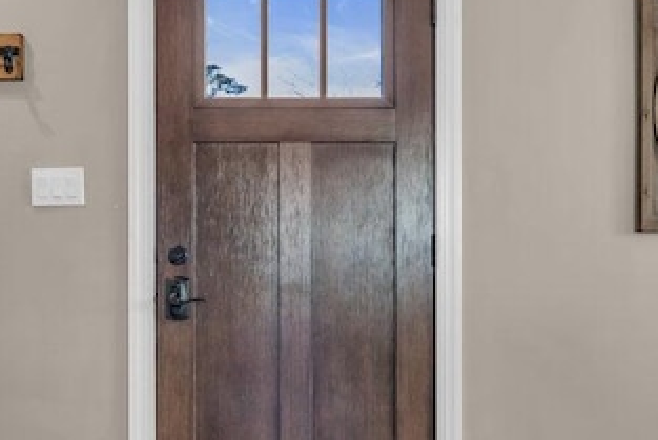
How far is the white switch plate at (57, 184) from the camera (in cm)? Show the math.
Edges: (29, 187), (85, 187)
Actual size ≈ 17.6 cm
Size in the image = 85 - 29 = 56 px
Focal length ≈ 810 px
Depth = focal length * actual size / size in the image = 810 * 17.6 / 56 = 254.6 cm
